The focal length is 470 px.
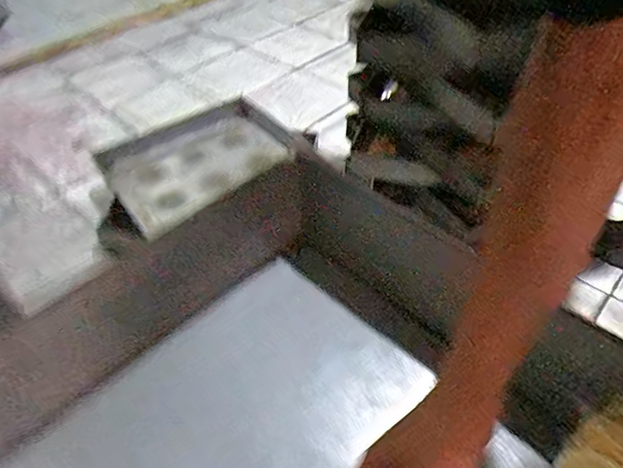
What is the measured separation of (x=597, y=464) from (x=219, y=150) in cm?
110.5

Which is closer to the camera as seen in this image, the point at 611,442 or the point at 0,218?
the point at 611,442

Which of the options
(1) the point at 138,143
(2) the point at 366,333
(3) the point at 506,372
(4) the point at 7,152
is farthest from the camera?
(4) the point at 7,152

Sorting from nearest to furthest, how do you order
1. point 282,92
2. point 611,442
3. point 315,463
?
point 611,442
point 315,463
point 282,92

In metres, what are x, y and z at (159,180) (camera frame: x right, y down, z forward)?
(-0.374, -0.131, 1.180)

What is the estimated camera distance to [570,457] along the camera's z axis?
480mm

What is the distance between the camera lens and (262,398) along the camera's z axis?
635 mm

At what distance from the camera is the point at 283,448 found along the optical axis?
59.0cm

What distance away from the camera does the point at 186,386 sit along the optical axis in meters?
0.632

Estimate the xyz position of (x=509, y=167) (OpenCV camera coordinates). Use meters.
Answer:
(0.343, -0.115, 0.815)

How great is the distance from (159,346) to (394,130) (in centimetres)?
57.5

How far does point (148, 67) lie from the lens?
1.691m

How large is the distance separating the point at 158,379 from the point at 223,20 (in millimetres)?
1804

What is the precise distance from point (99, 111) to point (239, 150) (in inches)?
22.28

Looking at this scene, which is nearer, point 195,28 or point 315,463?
point 315,463

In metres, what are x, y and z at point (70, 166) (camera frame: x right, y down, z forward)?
(-0.645, -0.179, 1.283)

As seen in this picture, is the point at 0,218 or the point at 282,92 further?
the point at 282,92

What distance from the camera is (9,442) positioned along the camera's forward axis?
54.0 cm

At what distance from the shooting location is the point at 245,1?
2170mm

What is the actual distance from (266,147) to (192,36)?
877 millimetres

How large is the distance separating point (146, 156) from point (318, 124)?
52.4 cm

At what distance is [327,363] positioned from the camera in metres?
0.662

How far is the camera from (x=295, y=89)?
162.7cm
